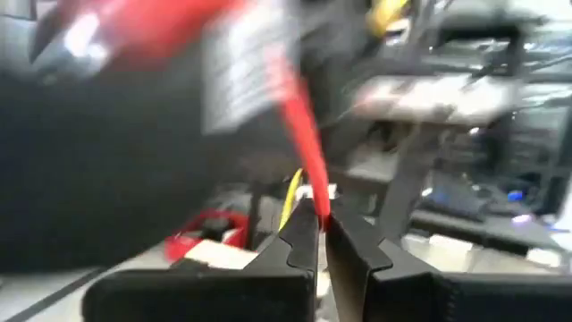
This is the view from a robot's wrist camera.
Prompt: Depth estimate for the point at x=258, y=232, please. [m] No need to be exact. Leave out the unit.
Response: 2.31

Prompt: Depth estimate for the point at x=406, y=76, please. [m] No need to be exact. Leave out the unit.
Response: 0.11

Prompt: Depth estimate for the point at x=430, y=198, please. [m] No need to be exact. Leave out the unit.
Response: 0.83

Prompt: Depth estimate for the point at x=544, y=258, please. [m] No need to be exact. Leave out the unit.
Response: 0.70

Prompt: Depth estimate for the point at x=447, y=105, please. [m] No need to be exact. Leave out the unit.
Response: 0.10

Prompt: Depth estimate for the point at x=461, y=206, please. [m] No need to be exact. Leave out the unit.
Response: 0.81

